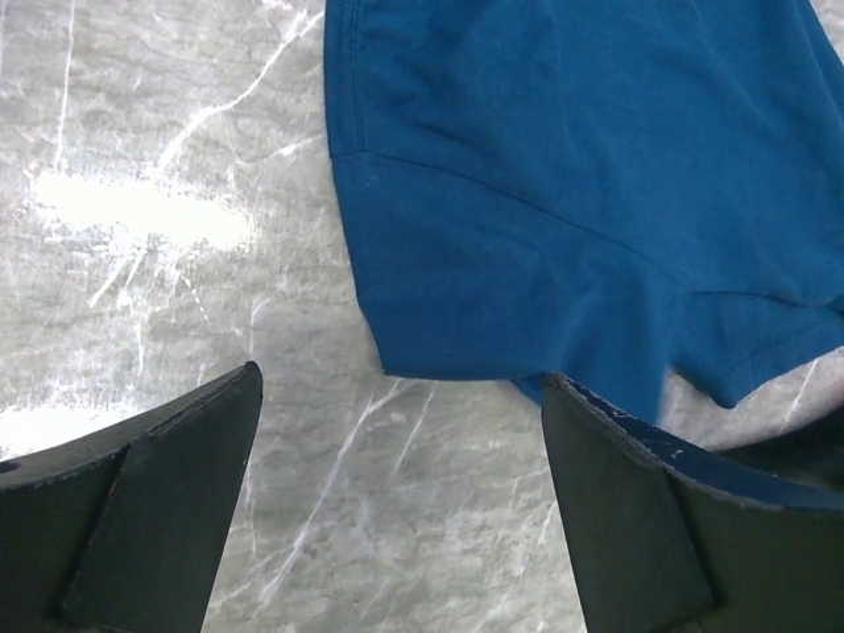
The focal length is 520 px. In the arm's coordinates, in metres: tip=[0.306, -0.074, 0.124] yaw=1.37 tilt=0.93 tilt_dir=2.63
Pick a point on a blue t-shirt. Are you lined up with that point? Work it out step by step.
Blue t-shirt: pixel (590, 191)
Spot straight below the gripper: (324, 353)
Gap right in the image ≈ 0.146 m
Gap up in the image ≈ 0.089 m
Image right, in the arm's axes = (cos(yaw), sin(yaw)) = (cos(1.37), sin(1.37)) = (0.199, 0.980)
Image up, in the arm's axes = (-sin(yaw), cos(yaw)) = (-0.980, 0.199)
Move = gap right × image right + gap up × image up = 0.146 × (0.199, 0.980) + 0.089 × (-0.980, 0.199) = (-0.058, 0.161) m
New position = tip + move = (0.306, -0.074) + (-0.058, 0.161) = (0.248, 0.087) m
Length of the move = √((-0.058)² + 0.161²) = 0.171 m
Lined up (within 0.02 m)? 0.171 ≥ 0.02, so no
